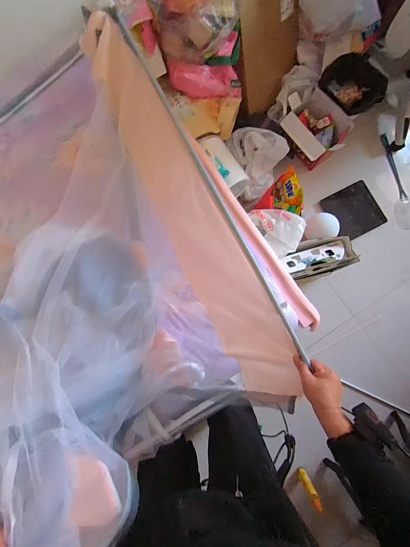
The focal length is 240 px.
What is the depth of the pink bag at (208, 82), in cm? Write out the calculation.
Opposite edges: (169, 79), (239, 85)
Actual span: about 29.7 cm
Span in the image = sqrt((239 - 169)^2 + (85 - 79)^2) = 70 px
Distance = focal length * actual span / span in the image = 240 * 29.7 / 70 = 101.8 cm
